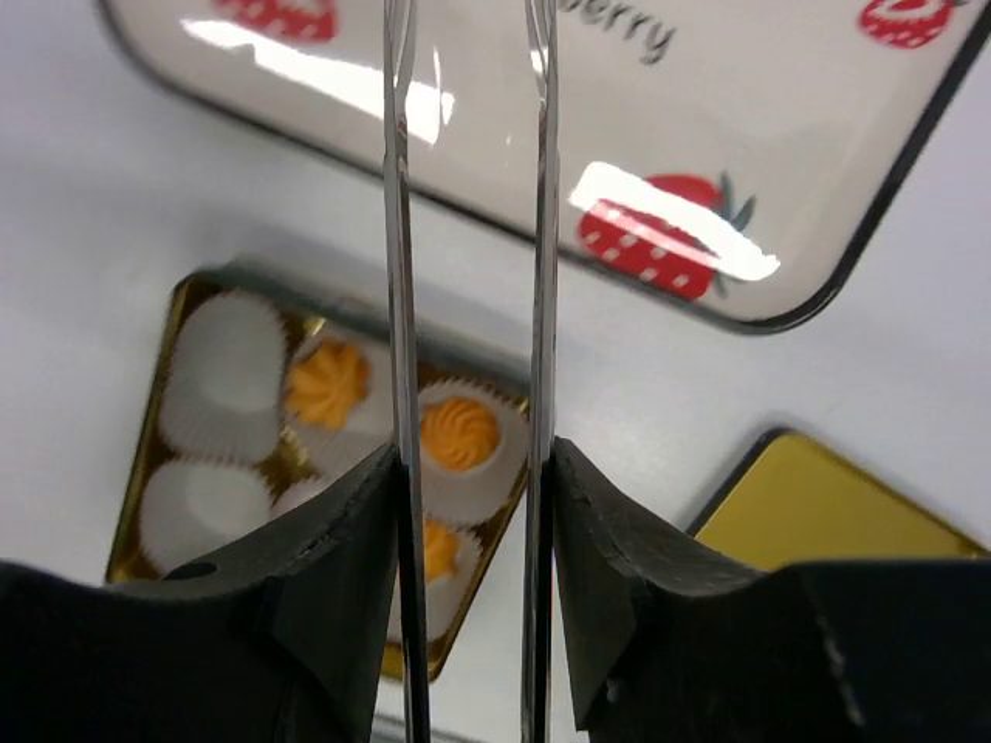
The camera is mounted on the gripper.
Would a gripper nudging the paper cup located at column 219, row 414 straight to the image's vertical midline push it right or left?
right
Which half of the frame is the worse place to drop a tool that must not touch the paper cup, left or right?
left
